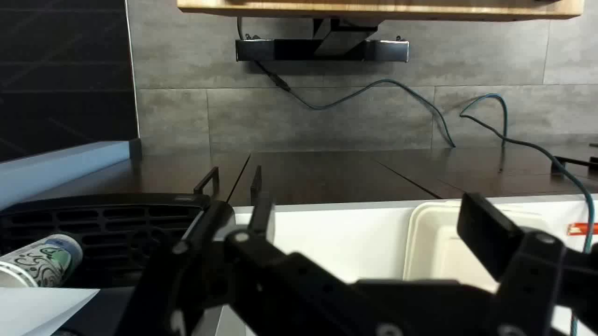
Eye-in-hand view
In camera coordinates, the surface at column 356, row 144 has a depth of 1392 mm.
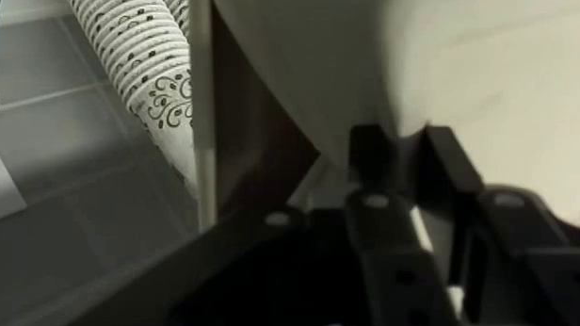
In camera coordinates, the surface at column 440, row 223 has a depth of 149 mm.
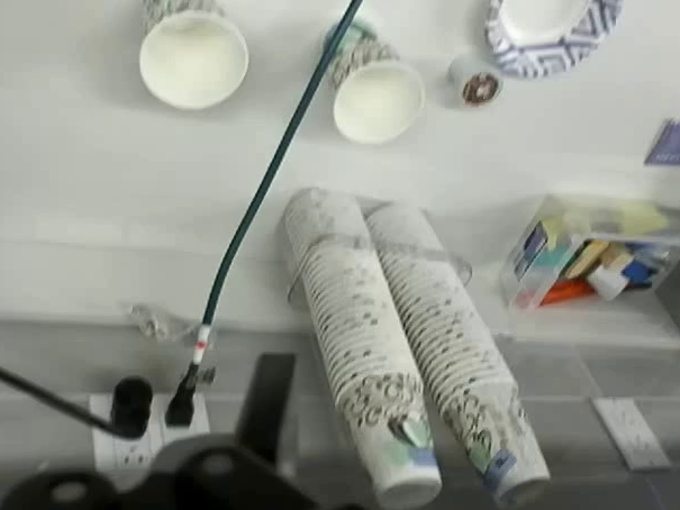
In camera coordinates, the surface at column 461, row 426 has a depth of 835 mm.
